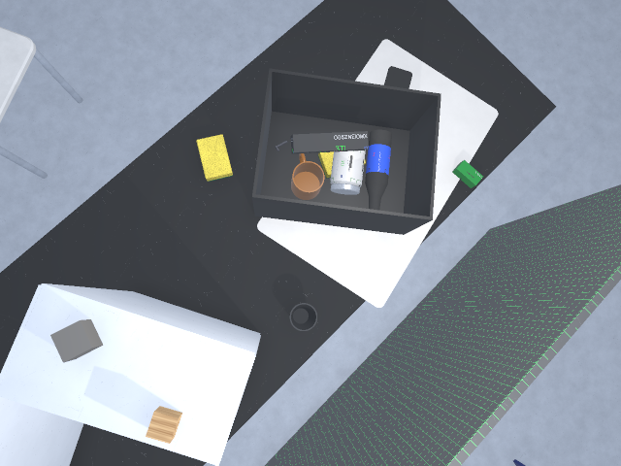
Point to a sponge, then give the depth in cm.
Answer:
(214, 157), 118.8 cm

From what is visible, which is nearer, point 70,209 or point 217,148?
point 217,148

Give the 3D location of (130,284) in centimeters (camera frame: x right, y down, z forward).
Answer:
(-45.1, 13.0, 115.4)

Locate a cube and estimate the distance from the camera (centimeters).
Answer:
(164, 424), 64.2 centimeters

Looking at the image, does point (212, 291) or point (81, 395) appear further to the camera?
point (212, 291)

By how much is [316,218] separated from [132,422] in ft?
2.084

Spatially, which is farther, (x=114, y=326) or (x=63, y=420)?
(x=63, y=420)

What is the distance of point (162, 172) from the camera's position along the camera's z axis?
3.950 feet

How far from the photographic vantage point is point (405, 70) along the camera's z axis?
1300mm

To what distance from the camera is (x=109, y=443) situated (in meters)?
1.095

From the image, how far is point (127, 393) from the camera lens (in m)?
0.676

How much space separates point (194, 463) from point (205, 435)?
513mm

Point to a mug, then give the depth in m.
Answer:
(307, 179), 1.228 m

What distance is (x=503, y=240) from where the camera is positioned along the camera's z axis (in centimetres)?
187.3

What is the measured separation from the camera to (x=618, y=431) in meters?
2.103

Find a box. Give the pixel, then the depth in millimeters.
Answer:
(468, 174), 1242 millimeters

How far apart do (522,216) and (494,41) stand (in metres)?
0.909

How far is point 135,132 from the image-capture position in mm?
2115

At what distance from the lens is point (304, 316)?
46.30 inches

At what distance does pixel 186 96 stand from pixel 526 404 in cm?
210.6

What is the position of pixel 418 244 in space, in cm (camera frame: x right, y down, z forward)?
(29.0, 3.0, 123.6)
